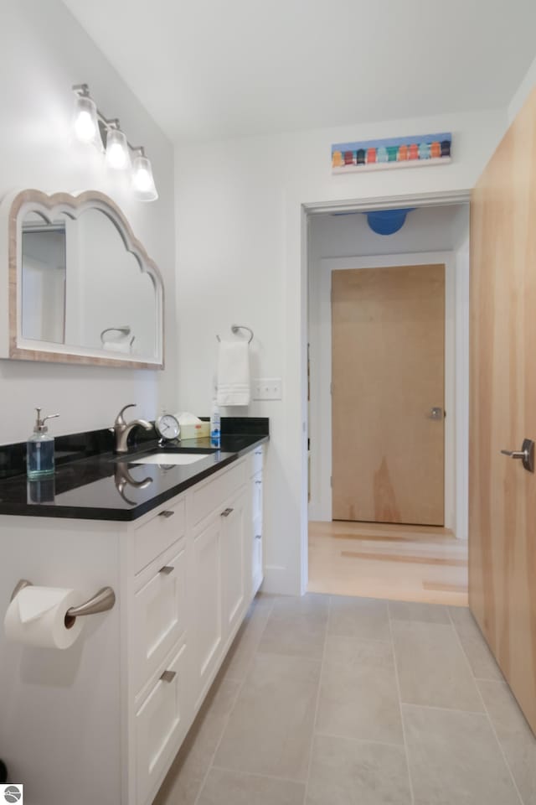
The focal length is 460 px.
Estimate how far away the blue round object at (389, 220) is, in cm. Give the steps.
Opposite edges: (366, 216), (411, 212)
True size ≈ 32.5 cm
Apparent size = √((411 - 366)² + (216 - 212)²) = 45 px
Distance = focal length × true size / apparent size = 460 × 32.5 / 45 = 332.2 cm
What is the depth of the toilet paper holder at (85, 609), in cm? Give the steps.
Opposite edges: (11, 595), (114, 603)
True size ≈ 21.9 cm
Apparent size = √((114 - 11)² + (603 - 595)²) = 103 px
Distance = focal length × true size / apparent size = 460 × 21.9 / 103 = 97.8 cm
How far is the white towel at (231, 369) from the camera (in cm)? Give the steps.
Opposite edges: (232, 339), (234, 406)
True size ≈ 34.5 cm
Apparent size = √((234 - 232)² + (406 - 339)²) = 67 px
Distance = focal length × true size / apparent size = 460 × 34.5 / 67 = 236.9 cm
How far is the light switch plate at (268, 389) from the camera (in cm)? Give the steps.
Opposite edges: (252, 389), (281, 389)
True size ≈ 15.8 cm
Apparent size = 281 - 252 = 29 px
Distance = focal length × true size / apparent size = 460 × 15.8 / 29 = 250.6 cm
